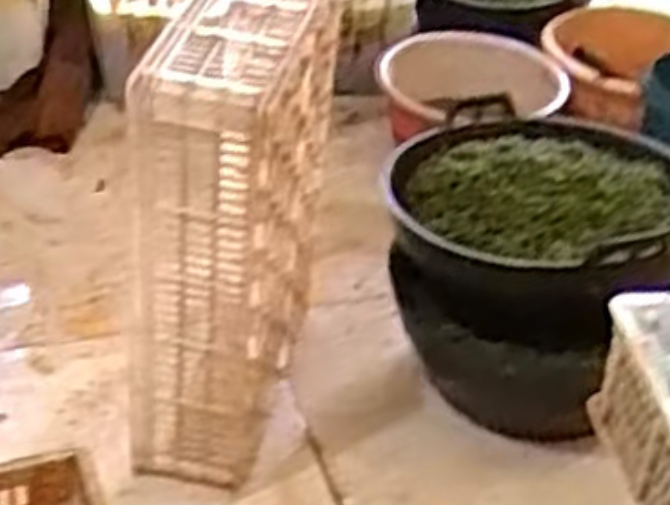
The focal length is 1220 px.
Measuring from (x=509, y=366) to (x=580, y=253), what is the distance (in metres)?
0.223

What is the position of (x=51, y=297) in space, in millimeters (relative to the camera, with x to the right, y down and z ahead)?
(-494, 78, 2109)

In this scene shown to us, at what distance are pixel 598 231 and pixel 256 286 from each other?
570 mm

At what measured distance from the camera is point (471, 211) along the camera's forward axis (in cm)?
187.0

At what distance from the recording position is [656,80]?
2.532 m

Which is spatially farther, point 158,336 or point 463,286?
point 463,286

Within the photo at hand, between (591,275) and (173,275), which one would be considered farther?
(591,275)

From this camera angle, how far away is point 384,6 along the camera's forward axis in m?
2.746

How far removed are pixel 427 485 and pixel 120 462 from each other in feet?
1.483

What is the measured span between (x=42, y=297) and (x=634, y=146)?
40.35 inches

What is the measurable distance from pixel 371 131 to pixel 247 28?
1130 millimetres

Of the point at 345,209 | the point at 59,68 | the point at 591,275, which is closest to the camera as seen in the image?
the point at 591,275

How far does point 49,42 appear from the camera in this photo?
104.54 inches

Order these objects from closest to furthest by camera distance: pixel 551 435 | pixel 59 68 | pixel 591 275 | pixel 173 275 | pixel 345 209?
pixel 173 275
pixel 591 275
pixel 551 435
pixel 345 209
pixel 59 68

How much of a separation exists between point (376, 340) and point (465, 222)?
311 millimetres

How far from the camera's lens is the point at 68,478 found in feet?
4.904

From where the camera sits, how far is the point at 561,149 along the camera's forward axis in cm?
196.3

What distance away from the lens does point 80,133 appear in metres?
2.548

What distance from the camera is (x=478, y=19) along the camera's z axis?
2822 mm

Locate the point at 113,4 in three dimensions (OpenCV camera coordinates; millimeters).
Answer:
(-464, -520, 2523)

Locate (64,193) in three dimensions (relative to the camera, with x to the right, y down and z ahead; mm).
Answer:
(-551, -120, 2460)

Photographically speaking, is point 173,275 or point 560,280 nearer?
point 173,275

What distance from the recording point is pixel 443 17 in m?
2.829
